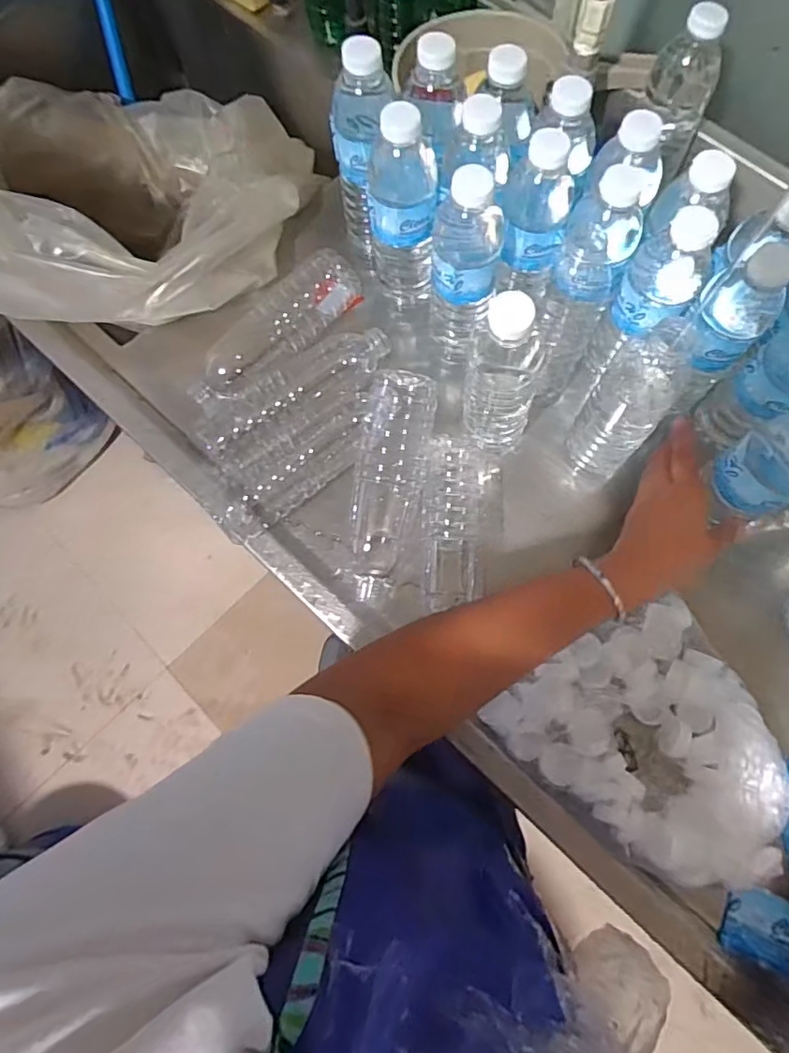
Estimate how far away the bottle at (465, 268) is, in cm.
50.5
